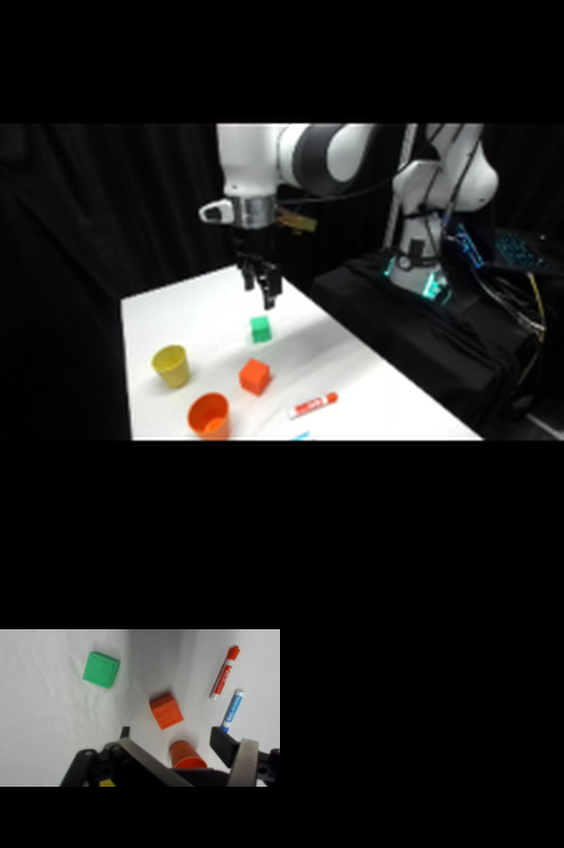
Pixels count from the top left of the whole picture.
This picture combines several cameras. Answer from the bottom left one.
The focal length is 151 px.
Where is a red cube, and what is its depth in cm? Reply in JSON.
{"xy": [165, 709], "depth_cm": 33.4}
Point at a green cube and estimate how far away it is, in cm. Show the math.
Position in the image: (101, 669)
Edges: (96, 683), (105, 655)
Size in the image = sqrt((105 - 96)^2 + (683 - 655)^2) = 29 px
Physical size: about 5.9 cm
Distance = focal length * physical size / size in the image = 151 * 5.9 / 29 = 30.7 cm
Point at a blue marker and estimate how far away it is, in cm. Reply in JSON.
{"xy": [233, 709], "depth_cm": 37.8}
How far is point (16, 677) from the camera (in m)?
0.344
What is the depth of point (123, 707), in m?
0.380
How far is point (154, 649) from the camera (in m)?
0.335
